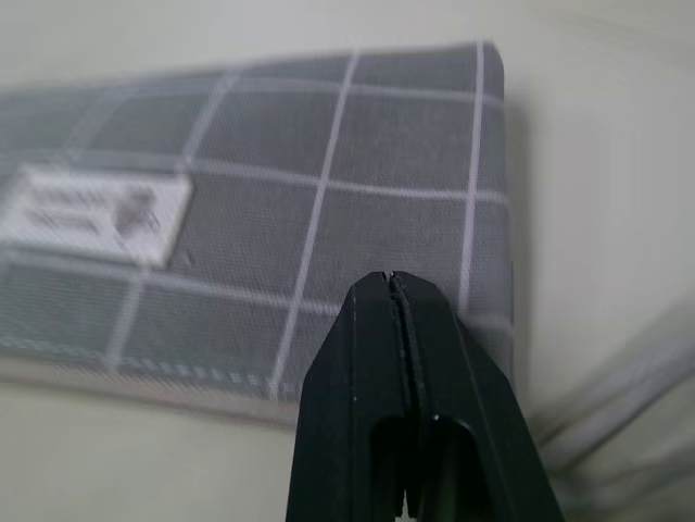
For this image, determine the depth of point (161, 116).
About 13cm.
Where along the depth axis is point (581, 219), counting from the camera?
About 12cm.
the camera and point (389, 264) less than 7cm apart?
No.
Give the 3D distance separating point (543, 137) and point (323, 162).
About 8cm.
